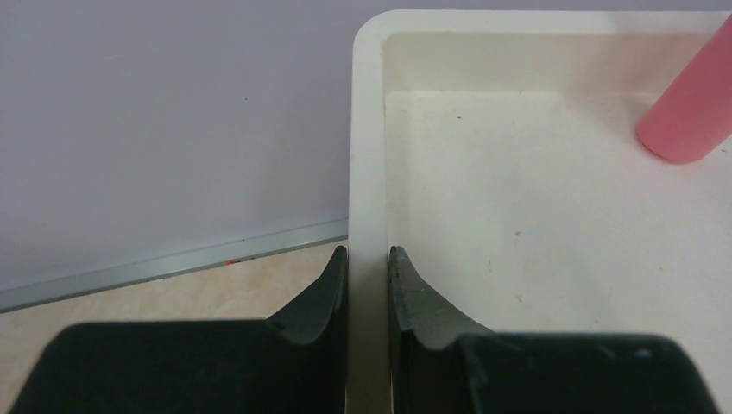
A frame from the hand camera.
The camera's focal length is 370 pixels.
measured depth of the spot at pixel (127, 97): 25.0 centimetres
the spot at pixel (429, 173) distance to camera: 17.5 centimetres
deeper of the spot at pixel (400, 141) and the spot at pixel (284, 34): the spot at pixel (284, 34)
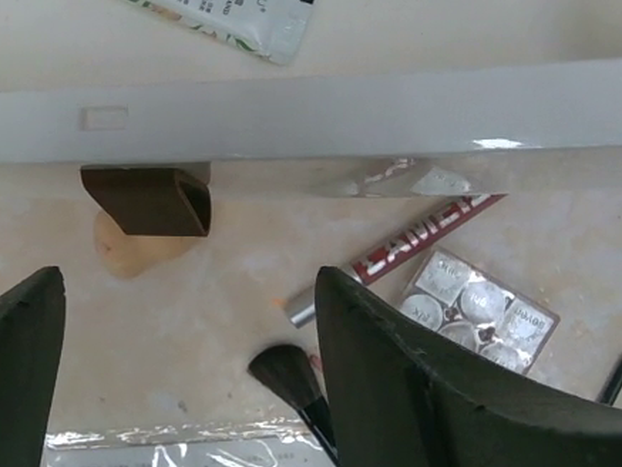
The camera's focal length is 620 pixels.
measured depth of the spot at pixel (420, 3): 16.7 centimetres
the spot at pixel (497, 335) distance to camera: 31.3 centimetres
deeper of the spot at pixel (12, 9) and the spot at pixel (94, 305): the spot at pixel (94, 305)
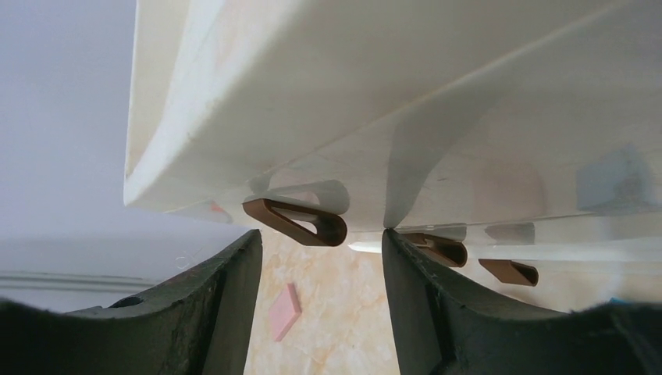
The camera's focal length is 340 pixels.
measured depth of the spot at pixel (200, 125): 6.5 centimetres
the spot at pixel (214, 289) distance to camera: 8.4 centimetres
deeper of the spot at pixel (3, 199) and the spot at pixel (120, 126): the spot at pixel (3, 199)
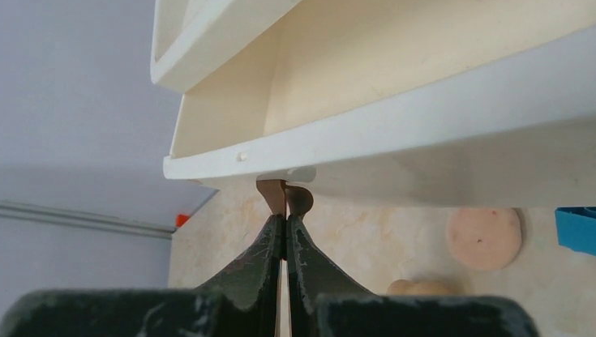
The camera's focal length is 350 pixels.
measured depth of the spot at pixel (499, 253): 25.7 centimetres
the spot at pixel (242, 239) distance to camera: 61.8 centimetres
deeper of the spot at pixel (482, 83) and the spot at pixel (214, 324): the spot at pixel (482, 83)
